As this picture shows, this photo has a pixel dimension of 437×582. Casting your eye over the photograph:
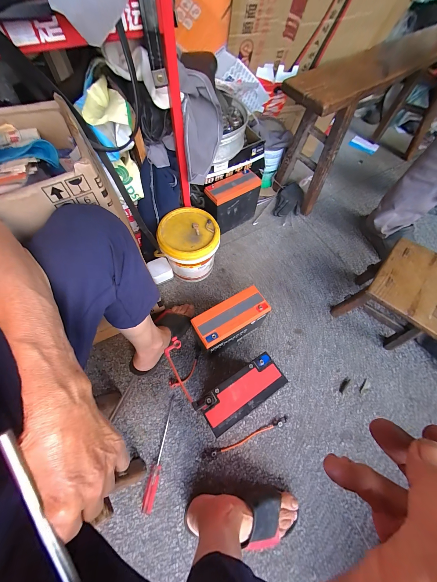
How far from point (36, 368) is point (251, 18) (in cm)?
90.5

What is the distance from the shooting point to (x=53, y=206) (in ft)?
0.972

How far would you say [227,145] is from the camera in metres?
0.639

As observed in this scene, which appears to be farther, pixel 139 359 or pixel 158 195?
pixel 158 195

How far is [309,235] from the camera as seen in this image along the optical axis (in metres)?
0.868

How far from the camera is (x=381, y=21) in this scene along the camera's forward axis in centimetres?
66.7

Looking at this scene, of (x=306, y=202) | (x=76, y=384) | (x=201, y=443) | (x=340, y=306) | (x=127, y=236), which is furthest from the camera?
(x=306, y=202)

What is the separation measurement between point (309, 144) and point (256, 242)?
0.548 m

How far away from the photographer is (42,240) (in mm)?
290

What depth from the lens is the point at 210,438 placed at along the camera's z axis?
1.822ft

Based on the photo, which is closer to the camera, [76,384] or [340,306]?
[76,384]

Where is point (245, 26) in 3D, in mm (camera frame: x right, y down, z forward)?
(71, -706, 605)

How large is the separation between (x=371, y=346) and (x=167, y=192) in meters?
0.742

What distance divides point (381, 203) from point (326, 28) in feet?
1.712

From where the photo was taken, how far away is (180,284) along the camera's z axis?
743 mm

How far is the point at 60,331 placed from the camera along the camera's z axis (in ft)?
0.786

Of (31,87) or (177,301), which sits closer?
(31,87)

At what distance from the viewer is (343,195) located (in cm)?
101.2

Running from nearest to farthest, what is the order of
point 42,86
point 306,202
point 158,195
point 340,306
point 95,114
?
point 42,86 < point 95,114 < point 158,195 < point 340,306 < point 306,202

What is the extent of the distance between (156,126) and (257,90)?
1.479ft

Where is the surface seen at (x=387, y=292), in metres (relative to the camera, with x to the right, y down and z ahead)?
(0.404, 0.003, 0.544)

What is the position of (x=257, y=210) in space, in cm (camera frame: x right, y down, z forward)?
(15.7, -32.1, 90.7)

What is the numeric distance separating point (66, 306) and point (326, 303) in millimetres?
708
